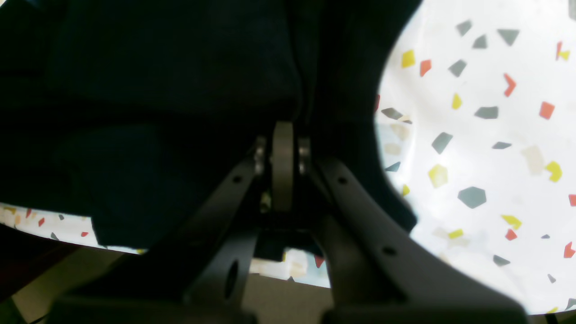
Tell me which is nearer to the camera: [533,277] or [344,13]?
[344,13]

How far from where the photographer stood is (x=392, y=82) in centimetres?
13.2

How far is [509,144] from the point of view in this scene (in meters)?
0.130

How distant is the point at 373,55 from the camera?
123 millimetres

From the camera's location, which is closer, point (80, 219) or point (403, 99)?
point (403, 99)

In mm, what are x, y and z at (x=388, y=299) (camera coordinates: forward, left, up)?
(50, -21, -28)

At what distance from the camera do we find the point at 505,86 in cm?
12.1

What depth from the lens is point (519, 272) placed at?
0.152 meters

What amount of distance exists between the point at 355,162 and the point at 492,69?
0.080m

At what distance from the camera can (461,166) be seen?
13.9 cm

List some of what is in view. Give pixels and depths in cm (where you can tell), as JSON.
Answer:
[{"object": "flecked table", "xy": [473, 134], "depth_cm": 13.2}, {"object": "t-shirt", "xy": [157, 90]}]

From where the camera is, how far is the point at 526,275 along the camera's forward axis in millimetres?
151

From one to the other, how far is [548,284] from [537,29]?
0.150 meters

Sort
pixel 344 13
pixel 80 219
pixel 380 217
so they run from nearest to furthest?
1. pixel 380 217
2. pixel 344 13
3. pixel 80 219

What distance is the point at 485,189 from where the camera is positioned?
5.52 inches

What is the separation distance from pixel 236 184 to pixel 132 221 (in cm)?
15.2

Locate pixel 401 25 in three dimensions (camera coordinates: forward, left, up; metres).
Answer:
(0.123, -0.057, 0.069)

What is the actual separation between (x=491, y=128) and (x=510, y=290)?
111mm
